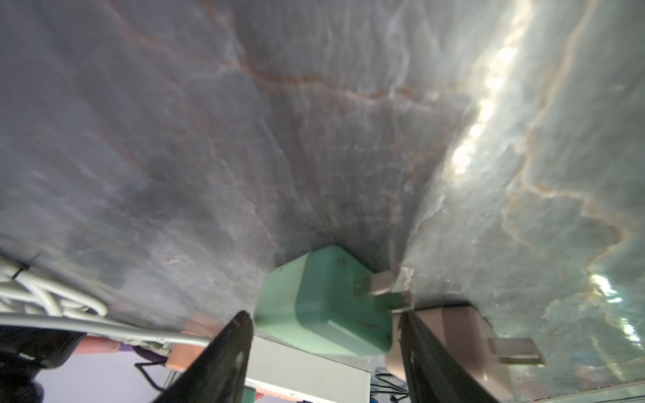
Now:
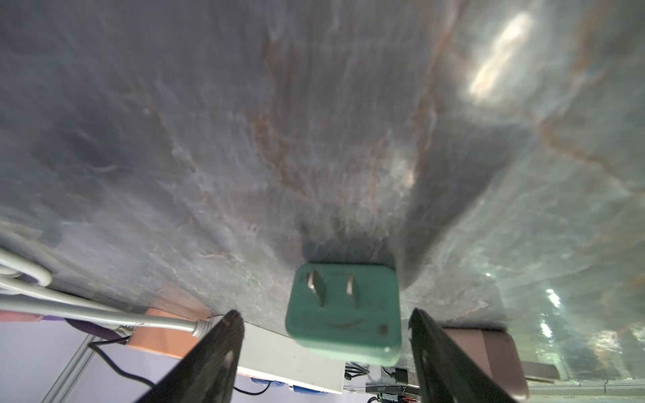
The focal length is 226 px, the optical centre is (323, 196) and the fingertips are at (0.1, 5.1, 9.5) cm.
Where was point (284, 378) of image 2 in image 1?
[297, 392]
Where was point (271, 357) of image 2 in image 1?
[282, 370]
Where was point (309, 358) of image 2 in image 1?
[323, 370]
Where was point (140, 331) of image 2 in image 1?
[175, 350]
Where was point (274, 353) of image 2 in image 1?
[285, 366]
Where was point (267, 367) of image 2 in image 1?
[278, 380]
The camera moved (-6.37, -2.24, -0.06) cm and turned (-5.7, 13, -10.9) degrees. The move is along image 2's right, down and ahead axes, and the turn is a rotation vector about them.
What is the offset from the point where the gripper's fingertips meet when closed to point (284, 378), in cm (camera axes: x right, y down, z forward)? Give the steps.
Same point in image 1: (297, 392)
Lens distortion: small
Without the rotation = (297, 392) rotated by (5.7, -13, 10.9) degrees = (212, 355)
Shift in x = 212 − 284 = -72 px
Pixels from centre = 212 − 323 = -111 px
Depth = (focal length × move right − pixels from centre × move ahead) / shift = (226 × (-6.37) − (-111) × (-0.06)) / (-72) = (-1439.62 − 6.66) / (-72) = -1446.28 / (-72) = 20.1 cm
Right of the camera ≈ -3.6 cm
Down from the camera ≈ 15.2 cm
From the fingertips = (right, down, depth) − fingertips = (-3.6, 15.2, 20.1) − (0.1, 5.1, 9.5) = (-3.7, 10.1, 10.6) cm
Between the fingers? no
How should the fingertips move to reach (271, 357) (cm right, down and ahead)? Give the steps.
Same point in image 1: (282, 370)
Lens distortion: small
Without the rotation = (282, 370) rotated by (5.7, -13, 10.9) degrees = (199, 334)
Shift in x = 199 − 271 = -72 px
Pixels from centre = 199 − 323 = -124 px
Depth = (focal length × move right − pixels from centre × move ahead) / shift = (226 × (-6.37) − (-124) × (-0.06)) / (-72) = (-1439.62 − 7.44) / (-72) = -1447.06 / (-72) = 20.1 cm
Right of the camera ≈ -4.6 cm
Down from the camera ≈ 13.4 cm
From the fingertips = (right, down, depth) − fingertips = (-4.6, 13.4, 20.1) − (0.1, 5.1, 9.5) = (-4.7, 8.3, 10.6) cm
Between the fingers? no
